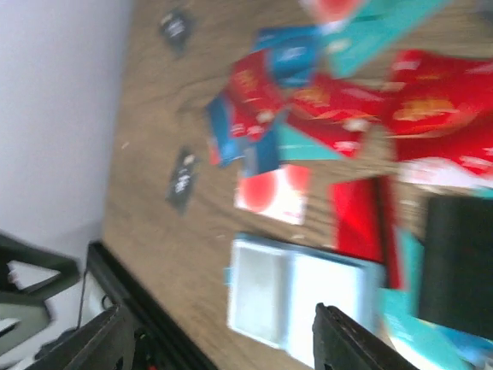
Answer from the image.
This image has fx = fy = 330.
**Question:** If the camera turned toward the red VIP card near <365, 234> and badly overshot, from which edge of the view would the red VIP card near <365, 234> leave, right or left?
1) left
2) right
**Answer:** 1)

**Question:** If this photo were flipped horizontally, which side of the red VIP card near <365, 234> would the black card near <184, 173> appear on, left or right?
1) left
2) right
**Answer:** 2)

